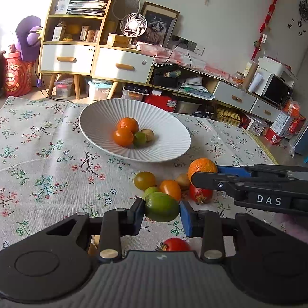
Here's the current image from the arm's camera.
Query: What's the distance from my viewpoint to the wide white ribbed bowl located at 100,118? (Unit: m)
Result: 0.325 metres
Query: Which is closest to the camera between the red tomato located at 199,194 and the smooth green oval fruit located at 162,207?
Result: the smooth green oval fruit
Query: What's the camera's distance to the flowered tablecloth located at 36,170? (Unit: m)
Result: 0.219 metres
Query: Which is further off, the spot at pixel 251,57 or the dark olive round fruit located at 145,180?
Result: the spot at pixel 251,57
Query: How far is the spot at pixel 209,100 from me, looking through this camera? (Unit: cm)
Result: 131.9 centimetres
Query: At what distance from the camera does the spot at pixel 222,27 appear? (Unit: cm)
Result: 116.0 centimetres
